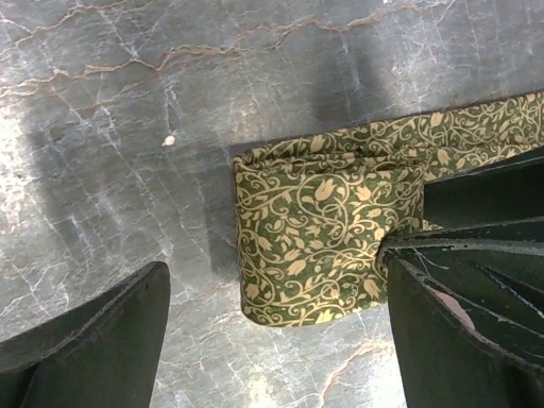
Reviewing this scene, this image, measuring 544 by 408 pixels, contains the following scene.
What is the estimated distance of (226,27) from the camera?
170mm

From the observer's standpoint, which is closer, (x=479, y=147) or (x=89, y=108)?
(x=89, y=108)

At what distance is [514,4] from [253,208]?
0.531 feet

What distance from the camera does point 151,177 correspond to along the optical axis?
17.4 centimetres

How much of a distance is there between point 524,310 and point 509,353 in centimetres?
7.8

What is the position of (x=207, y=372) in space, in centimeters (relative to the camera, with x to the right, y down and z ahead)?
(-2.9, 7.5, 20.3)

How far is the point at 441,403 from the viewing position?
9.6cm

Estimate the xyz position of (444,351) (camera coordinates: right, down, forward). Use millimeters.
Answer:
(36, 31, 94)

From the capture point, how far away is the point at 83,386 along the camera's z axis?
0.083m

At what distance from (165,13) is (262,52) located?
0.125ft

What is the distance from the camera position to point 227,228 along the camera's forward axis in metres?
0.190

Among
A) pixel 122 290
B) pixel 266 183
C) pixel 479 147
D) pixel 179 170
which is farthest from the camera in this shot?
pixel 479 147

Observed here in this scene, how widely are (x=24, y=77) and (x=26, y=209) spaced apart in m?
0.045

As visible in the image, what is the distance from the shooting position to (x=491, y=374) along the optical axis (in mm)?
73

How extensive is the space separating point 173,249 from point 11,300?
0.199 feet

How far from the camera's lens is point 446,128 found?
20.7 cm

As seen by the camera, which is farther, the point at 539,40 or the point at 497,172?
the point at 539,40

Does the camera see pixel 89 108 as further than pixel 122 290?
Yes

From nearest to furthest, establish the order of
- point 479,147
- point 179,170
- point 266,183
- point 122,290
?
1. point 122,290
2. point 266,183
3. point 179,170
4. point 479,147

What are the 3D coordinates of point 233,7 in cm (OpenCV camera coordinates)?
(-1.4, -7.2, 16.9)

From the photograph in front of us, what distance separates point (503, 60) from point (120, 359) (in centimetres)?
21.0

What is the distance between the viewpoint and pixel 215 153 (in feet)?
0.591

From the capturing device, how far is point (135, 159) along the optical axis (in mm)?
170
